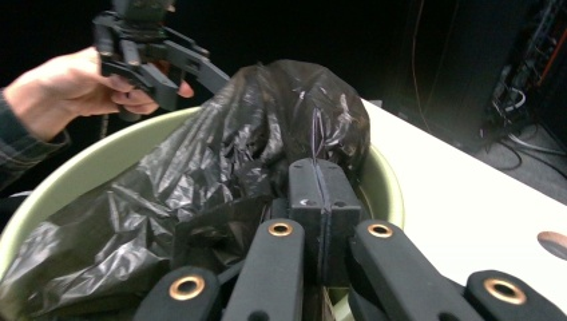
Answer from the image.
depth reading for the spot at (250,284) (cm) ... 5
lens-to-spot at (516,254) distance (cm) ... 36
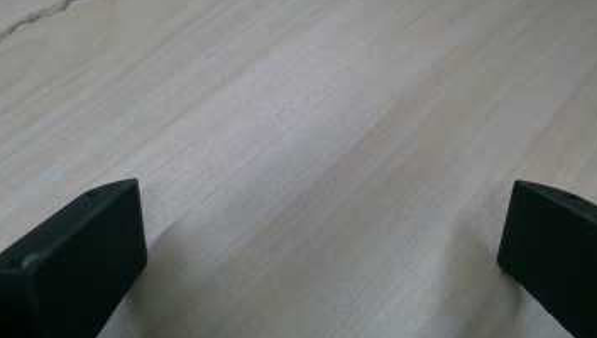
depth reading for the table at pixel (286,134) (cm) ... 12
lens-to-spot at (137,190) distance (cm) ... 8
